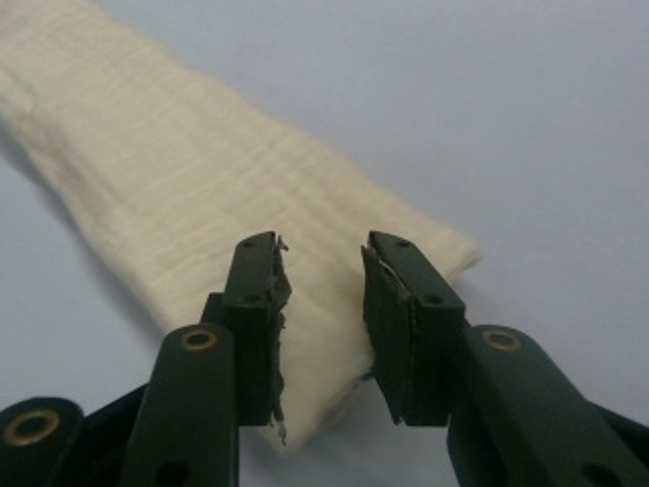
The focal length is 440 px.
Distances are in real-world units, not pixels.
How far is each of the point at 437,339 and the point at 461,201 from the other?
9.3cm

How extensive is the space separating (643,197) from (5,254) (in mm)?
223

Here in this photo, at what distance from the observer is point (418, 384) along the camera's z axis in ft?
0.241

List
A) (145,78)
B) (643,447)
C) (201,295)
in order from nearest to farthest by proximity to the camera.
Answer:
(643,447) → (201,295) → (145,78)

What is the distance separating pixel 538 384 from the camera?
6.1cm

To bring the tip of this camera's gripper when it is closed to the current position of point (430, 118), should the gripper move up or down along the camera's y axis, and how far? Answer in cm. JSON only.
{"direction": "up", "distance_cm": 5.6}

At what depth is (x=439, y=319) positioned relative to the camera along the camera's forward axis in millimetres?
73

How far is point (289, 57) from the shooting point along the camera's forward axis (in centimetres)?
20.3

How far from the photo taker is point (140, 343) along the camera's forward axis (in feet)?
0.431

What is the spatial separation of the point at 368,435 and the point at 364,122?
4.57 inches

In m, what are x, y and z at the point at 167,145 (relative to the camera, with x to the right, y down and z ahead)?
(-0.059, -0.037, 0.161)

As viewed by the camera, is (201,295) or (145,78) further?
(145,78)

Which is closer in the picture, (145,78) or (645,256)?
(645,256)

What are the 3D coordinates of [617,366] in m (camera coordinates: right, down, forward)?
(0.079, 0.033, 0.126)

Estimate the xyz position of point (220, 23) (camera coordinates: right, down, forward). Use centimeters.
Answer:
(-5.4, -11.3, 22.2)

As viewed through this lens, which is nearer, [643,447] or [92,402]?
[643,447]

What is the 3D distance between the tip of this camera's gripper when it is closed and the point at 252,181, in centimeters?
4.8

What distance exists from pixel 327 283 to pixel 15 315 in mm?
107

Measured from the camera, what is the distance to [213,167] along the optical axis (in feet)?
0.502

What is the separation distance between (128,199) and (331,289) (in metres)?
0.077

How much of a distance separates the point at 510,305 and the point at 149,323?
0.362 feet

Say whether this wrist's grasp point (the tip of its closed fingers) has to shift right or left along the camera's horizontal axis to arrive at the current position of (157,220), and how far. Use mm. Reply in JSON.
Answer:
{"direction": "left", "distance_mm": 51}

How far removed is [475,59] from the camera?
19.7 centimetres

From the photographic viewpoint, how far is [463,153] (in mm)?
169

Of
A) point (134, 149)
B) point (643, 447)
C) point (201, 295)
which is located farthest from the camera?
point (134, 149)

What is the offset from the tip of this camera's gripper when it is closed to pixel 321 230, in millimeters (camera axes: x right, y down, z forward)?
(0, -10, 15)

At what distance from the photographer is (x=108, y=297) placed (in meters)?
0.140
